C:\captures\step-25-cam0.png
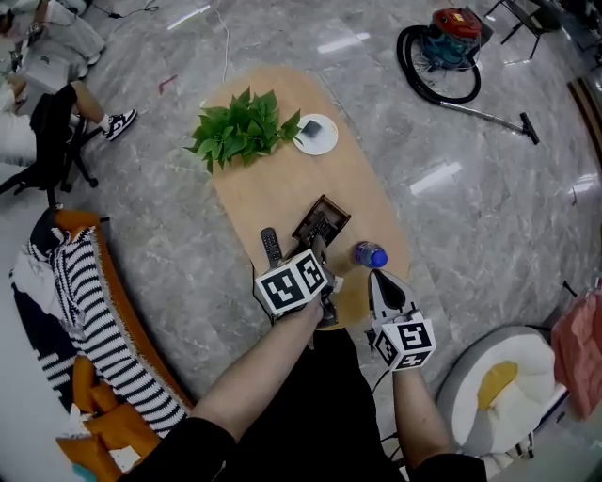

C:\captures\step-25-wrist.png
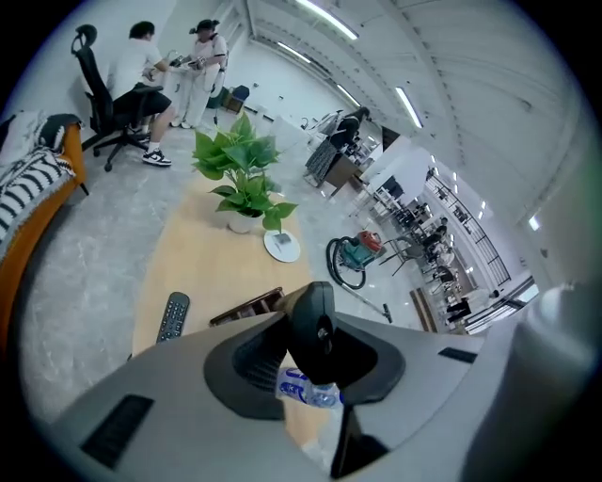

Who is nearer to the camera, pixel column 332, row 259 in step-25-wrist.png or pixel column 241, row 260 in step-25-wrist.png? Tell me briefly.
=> Going with pixel column 241, row 260 in step-25-wrist.png.
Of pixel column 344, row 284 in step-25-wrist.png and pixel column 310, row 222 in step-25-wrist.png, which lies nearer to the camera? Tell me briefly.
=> Pixel column 344, row 284 in step-25-wrist.png is in front.
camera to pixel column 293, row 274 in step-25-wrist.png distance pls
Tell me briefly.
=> 0.49 metres, roughly.
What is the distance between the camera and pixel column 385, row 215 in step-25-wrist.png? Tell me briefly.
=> 3.83 metres.
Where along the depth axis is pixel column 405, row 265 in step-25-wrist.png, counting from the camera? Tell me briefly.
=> Maybe 3.04 metres.
